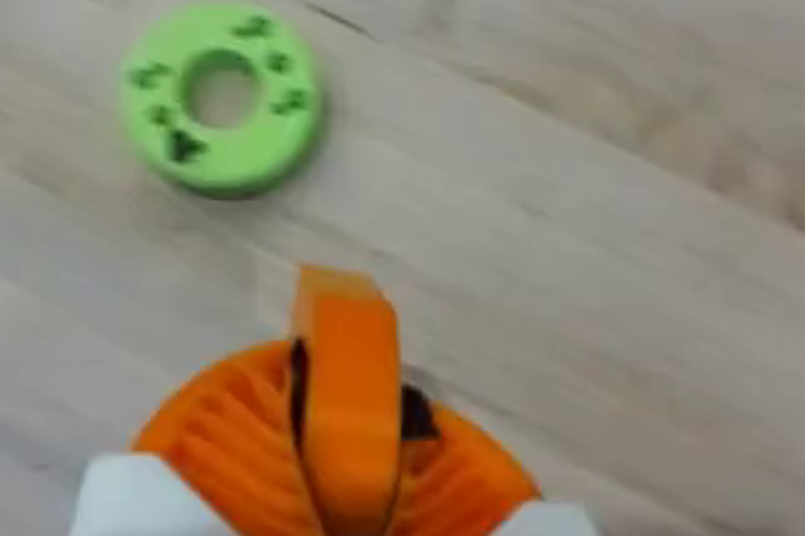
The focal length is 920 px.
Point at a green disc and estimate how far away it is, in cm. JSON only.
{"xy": [229, 161], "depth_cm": 39.8}
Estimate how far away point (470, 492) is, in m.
0.167
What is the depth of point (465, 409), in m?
0.394
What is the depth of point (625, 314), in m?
0.399
